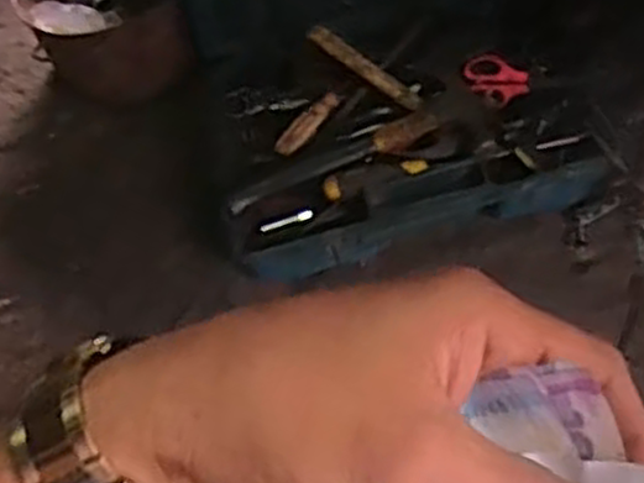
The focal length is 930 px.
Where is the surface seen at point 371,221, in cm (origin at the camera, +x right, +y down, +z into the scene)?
(5.2, -2.1, 94.5)

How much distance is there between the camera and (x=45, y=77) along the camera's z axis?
1.20m

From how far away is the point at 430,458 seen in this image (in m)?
0.23

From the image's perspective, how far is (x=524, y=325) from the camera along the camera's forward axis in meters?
0.25

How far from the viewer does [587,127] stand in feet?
3.10

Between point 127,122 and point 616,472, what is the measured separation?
0.92m

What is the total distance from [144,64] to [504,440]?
88.7 centimetres

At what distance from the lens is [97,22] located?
1.07m

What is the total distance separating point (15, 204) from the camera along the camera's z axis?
1.10 metres

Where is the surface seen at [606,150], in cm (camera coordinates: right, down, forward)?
(29.1, -9.4, 92.0)

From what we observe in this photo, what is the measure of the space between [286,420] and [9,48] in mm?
1139

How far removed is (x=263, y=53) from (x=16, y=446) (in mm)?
883

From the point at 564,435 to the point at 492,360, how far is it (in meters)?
0.03

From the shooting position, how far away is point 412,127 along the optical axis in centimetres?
97.0

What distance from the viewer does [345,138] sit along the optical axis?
101.4 centimetres

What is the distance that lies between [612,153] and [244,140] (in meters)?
0.42

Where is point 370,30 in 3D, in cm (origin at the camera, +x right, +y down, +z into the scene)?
(5.9, -25.2, 109.7)

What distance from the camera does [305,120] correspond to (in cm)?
102.7
